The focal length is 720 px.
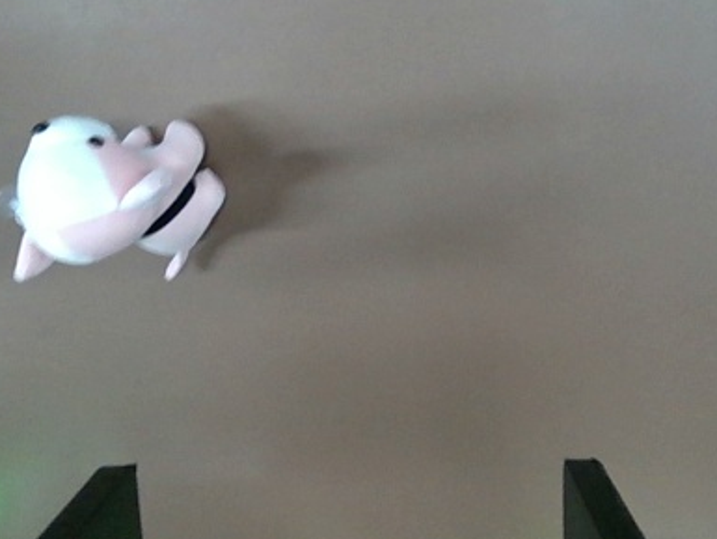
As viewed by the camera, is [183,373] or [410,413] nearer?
[410,413]

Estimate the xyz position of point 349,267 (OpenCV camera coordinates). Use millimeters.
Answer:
(-8, -3, 679)

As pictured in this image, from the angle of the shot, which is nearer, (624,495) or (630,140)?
(630,140)

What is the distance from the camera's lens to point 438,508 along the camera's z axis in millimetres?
746

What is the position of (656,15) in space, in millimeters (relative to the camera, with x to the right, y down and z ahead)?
(225, -191, 518)

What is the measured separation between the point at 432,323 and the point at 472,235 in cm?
9.5

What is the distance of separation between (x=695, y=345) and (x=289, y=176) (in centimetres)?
38.6

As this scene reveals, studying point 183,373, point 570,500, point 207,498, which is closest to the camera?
point 570,500

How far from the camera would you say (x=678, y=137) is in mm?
544

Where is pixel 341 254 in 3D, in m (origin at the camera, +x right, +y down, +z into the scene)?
(-0.015, -0.015, 0.676)

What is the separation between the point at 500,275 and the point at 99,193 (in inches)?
13.27

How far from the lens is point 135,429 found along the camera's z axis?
2.747 feet

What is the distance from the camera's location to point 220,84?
25.69 inches

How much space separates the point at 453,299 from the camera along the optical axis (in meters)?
0.657

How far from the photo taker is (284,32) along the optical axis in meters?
0.616

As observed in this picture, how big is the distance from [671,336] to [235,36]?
18.09 inches

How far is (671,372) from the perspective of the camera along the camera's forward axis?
24.28 inches

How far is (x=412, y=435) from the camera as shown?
72.4 cm

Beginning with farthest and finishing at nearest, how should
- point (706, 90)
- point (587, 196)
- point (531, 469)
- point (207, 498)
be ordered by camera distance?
1. point (207, 498)
2. point (531, 469)
3. point (587, 196)
4. point (706, 90)

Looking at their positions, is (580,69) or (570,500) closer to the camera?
(570,500)

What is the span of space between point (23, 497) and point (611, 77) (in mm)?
846

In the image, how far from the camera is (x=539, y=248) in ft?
2.016

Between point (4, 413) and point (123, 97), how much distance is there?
438 millimetres
